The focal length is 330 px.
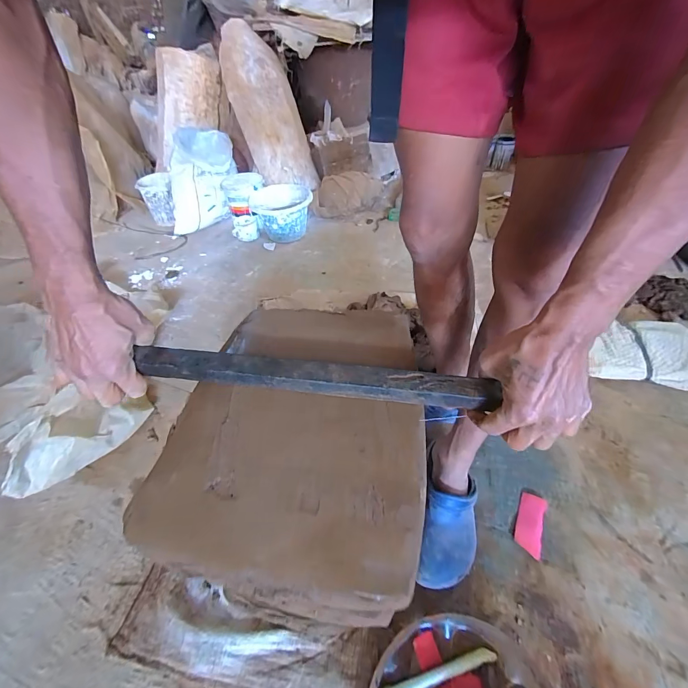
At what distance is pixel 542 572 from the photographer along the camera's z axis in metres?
0.571

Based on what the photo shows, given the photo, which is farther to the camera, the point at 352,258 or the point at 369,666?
the point at 352,258

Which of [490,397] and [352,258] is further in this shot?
[352,258]

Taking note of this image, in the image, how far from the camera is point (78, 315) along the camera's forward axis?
0.330 meters

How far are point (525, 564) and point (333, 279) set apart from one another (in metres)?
0.926

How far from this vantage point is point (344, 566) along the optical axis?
26.9 cm

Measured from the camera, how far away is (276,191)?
52.02 inches

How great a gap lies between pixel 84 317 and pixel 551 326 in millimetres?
451

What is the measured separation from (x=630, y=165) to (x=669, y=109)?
0.035m

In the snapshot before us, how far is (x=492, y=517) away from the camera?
0.630 metres

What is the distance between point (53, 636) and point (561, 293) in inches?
35.32

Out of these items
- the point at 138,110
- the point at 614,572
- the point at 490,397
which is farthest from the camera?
the point at 138,110

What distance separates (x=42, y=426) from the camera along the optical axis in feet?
2.017

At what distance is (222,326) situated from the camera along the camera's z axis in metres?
1.032

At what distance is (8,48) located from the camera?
249 millimetres

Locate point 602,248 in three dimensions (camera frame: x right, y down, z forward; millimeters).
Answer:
(205, -76, 261)

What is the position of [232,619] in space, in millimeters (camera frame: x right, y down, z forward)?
(-186, 461, 551)

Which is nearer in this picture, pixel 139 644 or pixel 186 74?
pixel 139 644

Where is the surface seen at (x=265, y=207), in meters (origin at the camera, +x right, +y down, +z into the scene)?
(-0.299, -0.520, 1.254)

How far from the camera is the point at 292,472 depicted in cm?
31.4

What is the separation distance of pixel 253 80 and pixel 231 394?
1506 millimetres

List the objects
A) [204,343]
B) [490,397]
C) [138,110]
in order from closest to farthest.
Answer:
[490,397] < [204,343] < [138,110]

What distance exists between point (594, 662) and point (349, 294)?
96.2 centimetres
